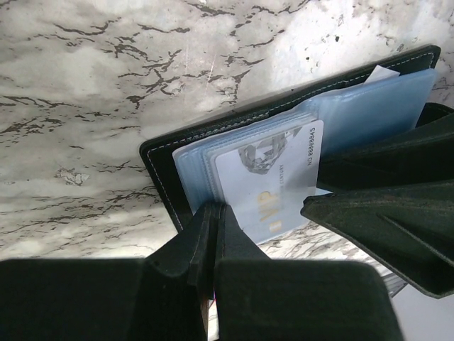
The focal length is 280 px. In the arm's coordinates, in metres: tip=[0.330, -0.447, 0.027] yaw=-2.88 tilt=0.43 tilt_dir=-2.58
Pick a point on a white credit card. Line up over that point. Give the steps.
White credit card: pixel (267, 175)
Going straight down, the gripper lands at: (210, 196)
Error right in the image ≈ 0.027 m
Error up in the image ≈ 0.017 m
Image right, in the arm's axes = (cos(yaw), sin(yaw)) = (cos(-2.88), sin(-2.88)) = (-0.966, -0.259)
Image up, in the arm's axes = (-sin(yaw), cos(yaw)) = (0.259, -0.966)
Move = error right · image right + error up · image up = 0.027 · (-0.966, -0.259) + 0.017 · (0.259, -0.966) = (-0.022, -0.023) m
Goal = tip + move = (0.330, -0.447) + (-0.022, -0.023) = (0.308, -0.470) m
Length of the move = √((-0.022)² + (-0.023)²) = 0.032 m
Lined up already (within 0.02 m)? 0.032 ≥ 0.02, so no
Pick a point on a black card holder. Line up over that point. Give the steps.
Black card holder: pixel (157, 150)
Going straight down, the gripper lands at: (210, 196)
Error right in the image ≈ -0.023 m
Error up in the image ≈ 0.042 m
Image right, in the arm's axes = (cos(yaw), sin(yaw)) = (cos(-2.88), sin(-2.88)) = (-0.966, -0.259)
Image up, in the arm's axes = (-sin(yaw), cos(yaw)) = (0.259, -0.966)
Move = error right · image right + error up · image up = -0.023 · (-0.966, -0.259) + 0.042 · (0.259, -0.966) = (0.033, -0.035) m
Goal = tip + move = (0.330, -0.447) + (0.033, -0.035) = (0.363, -0.482) m
Length of the move = √(0.033² + (-0.035)²) = 0.048 m
Lined up already (within 0.02 m)? 0.048 ≥ 0.02, so no
